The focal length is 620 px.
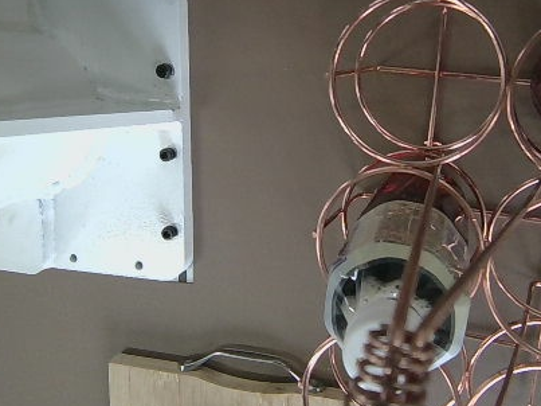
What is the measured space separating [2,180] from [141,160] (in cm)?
10.0

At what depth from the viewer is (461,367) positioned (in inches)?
17.45

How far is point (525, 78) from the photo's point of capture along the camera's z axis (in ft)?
1.27

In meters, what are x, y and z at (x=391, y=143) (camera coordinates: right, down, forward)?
(0.083, -0.041, 0.425)

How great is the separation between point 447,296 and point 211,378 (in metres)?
0.28

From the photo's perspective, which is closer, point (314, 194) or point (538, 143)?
point (538, 143)

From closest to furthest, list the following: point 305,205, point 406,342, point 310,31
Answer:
point 406,342, point 310,31, point 305,205

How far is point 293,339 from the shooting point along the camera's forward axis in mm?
485

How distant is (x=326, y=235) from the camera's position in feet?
1.50

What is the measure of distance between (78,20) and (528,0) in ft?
1.04

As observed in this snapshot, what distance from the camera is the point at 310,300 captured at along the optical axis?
1.551ft

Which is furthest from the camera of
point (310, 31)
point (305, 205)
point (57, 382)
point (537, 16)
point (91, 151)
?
point (57, 382)

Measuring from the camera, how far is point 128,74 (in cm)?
46.4

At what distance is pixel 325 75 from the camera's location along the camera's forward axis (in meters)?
0.43

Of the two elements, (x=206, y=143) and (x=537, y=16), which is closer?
(x=537, y=16)

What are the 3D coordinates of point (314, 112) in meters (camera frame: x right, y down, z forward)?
(0.031, -0.064, 0.439)

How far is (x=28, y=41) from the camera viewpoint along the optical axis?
0.45 metres

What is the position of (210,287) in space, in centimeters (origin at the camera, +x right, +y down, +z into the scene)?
(-4.7, 6.5, 49.9)

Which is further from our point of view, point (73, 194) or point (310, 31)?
point (73, 194)

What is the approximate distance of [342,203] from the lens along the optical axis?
1.450ft

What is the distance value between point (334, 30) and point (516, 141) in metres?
0.14

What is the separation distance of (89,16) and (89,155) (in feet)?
0.34

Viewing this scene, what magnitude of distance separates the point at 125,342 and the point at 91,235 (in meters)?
0.10
